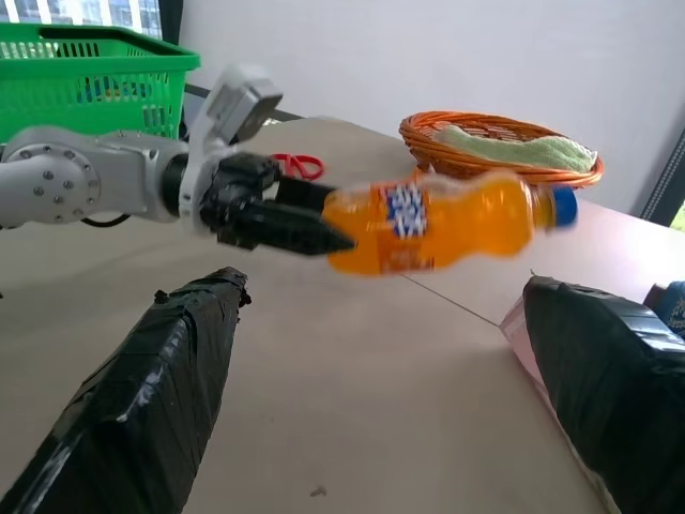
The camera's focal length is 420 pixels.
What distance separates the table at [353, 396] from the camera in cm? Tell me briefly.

It's 26.4 cm away.

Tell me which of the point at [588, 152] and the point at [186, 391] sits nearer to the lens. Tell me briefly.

The point at [186, 391] is closest.

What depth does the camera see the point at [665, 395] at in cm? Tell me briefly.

The camera is 6.0 cm from the point at [665, 395].

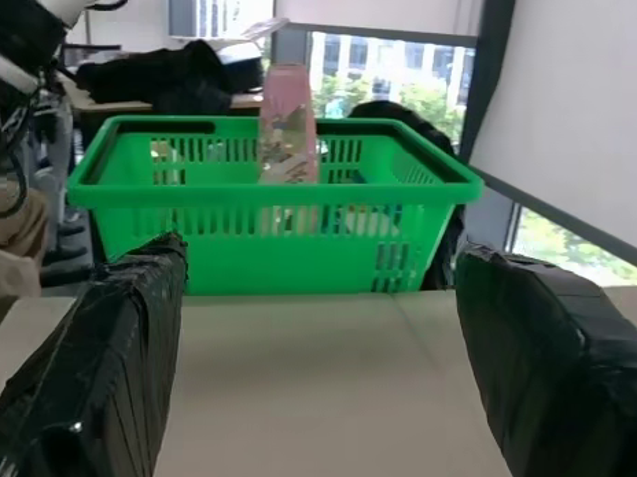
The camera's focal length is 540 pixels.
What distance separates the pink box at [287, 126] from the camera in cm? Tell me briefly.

It's 61.8 cm away.

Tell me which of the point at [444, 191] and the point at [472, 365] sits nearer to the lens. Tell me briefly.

The point at [472, 365] is closest.

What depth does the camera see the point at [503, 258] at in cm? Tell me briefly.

The camera is 8.9 cm from the point at [503, 258].

